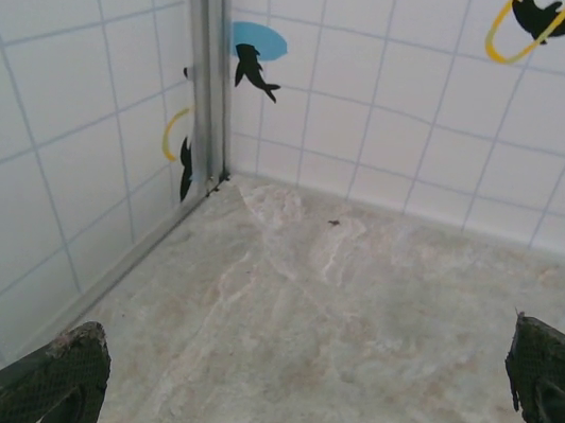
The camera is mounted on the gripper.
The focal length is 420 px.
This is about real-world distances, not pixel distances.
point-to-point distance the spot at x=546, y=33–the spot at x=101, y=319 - 0.47 m
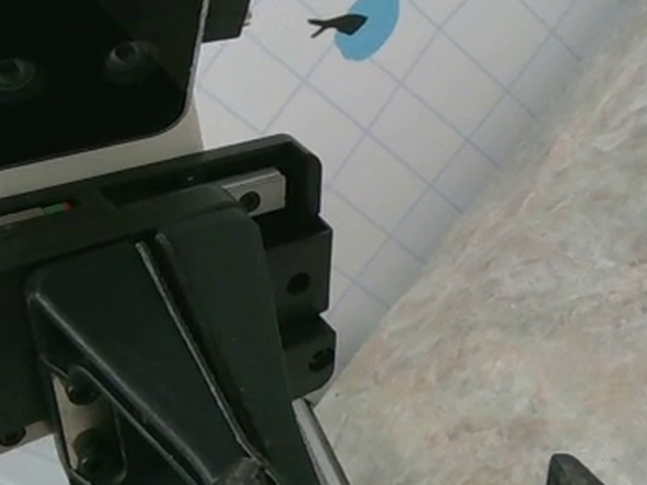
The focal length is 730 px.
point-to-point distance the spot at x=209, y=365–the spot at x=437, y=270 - 0.61 m
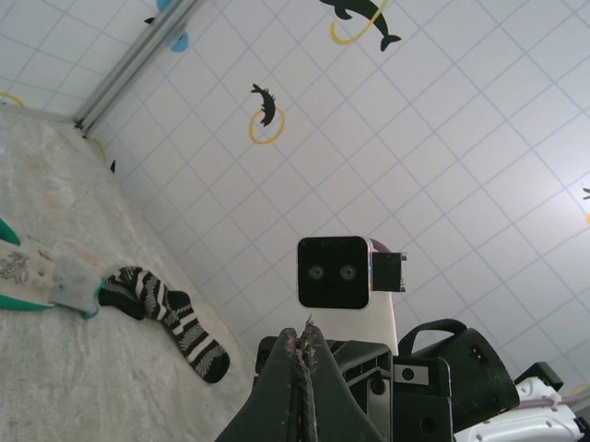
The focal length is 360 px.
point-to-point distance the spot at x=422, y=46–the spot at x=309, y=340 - 0.69 m
